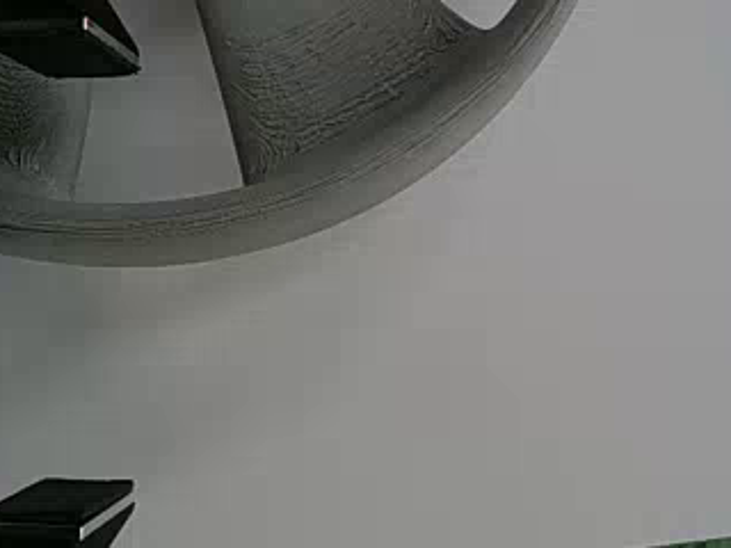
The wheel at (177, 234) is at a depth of 0.11 meters.
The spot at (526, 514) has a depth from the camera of 0.21 meters.
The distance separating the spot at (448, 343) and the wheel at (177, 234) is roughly 0.14 meters.
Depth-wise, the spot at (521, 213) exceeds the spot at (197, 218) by 0.11 meters.
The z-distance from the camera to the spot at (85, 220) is 0.11 meters.
